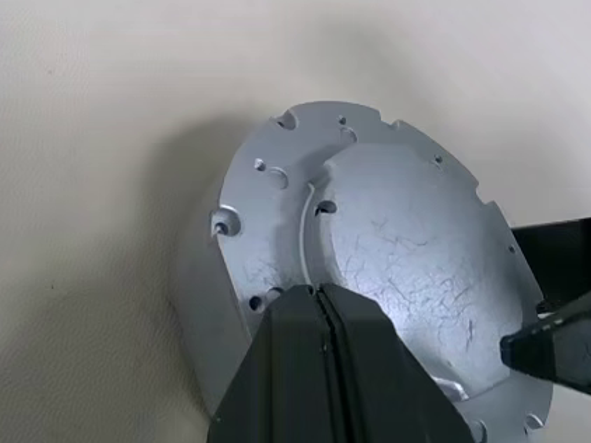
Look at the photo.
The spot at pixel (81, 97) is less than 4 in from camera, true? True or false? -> False.
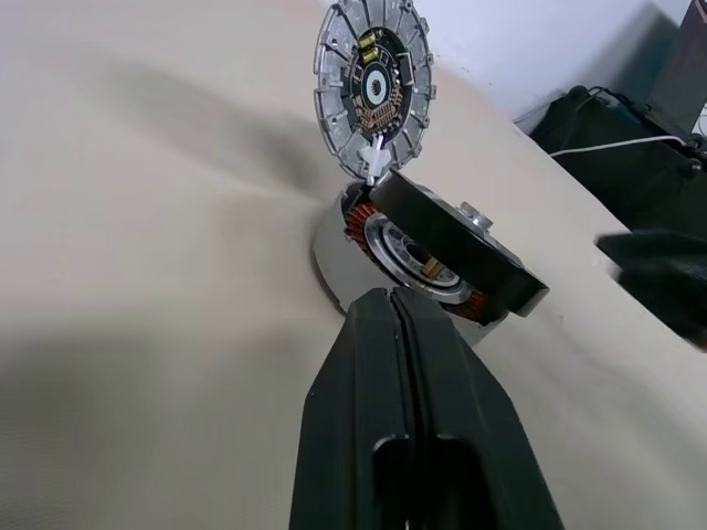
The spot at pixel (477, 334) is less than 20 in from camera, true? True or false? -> True.
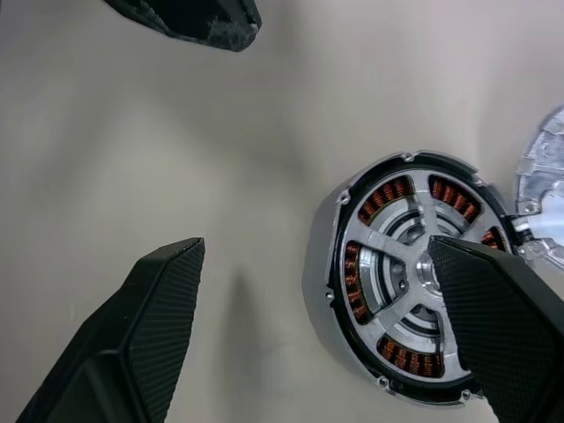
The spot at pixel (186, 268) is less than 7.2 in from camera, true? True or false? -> True.
